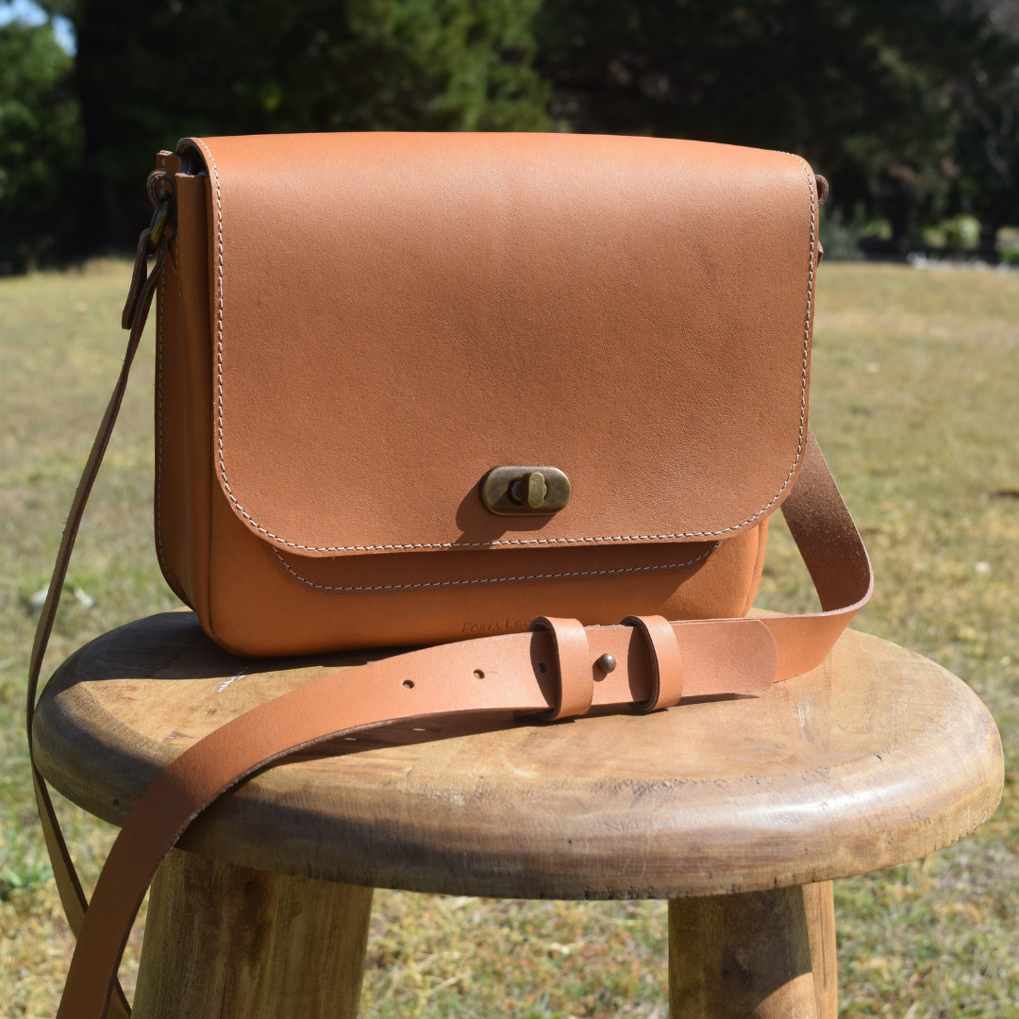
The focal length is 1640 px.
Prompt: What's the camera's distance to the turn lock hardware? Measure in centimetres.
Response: Approx. 65.0 centimetres.

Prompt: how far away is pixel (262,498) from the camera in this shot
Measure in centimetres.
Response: Approx. 63.2 centimetres.

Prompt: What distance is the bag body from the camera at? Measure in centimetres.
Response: Approx. 64.9 centimetres.

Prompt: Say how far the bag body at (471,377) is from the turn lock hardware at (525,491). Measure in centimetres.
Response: Approx. 5.0 centimetres.

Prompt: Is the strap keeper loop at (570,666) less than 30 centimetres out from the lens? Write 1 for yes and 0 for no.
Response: 0

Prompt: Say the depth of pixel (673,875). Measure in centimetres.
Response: Approx. 55.2 centimetres.

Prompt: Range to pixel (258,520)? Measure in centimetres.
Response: Approx. 63.1 centimetres.

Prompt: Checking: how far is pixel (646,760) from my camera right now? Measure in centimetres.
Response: Approx. 59.2 centimetres.

